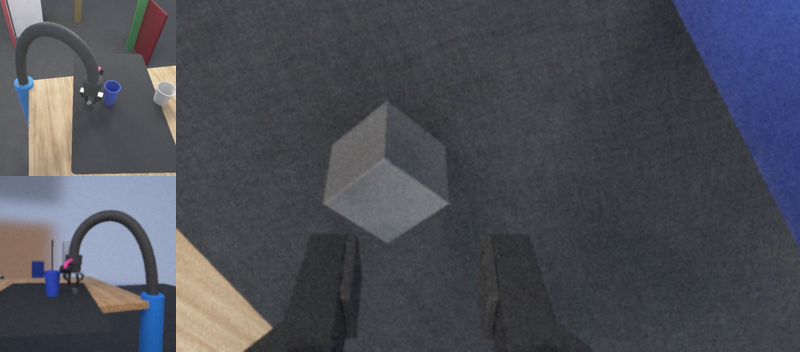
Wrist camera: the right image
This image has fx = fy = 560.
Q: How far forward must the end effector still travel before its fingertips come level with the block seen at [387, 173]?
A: 1.1 cm
